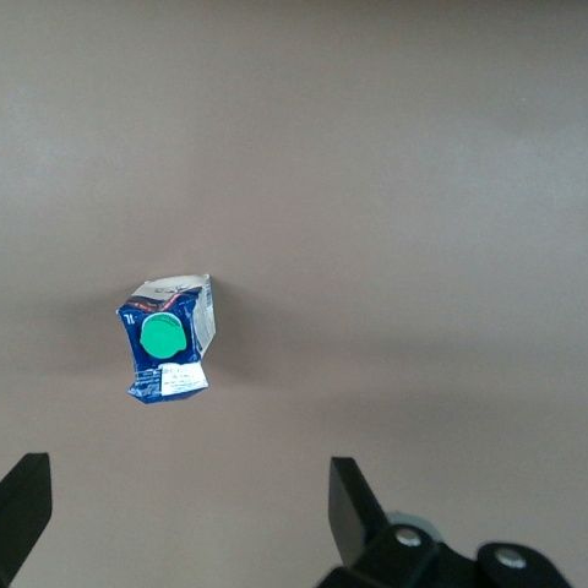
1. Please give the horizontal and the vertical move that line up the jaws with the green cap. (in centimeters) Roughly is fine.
Left: 3cm; up: 1cm.
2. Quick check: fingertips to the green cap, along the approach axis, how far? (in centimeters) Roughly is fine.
Roughly 19cm.
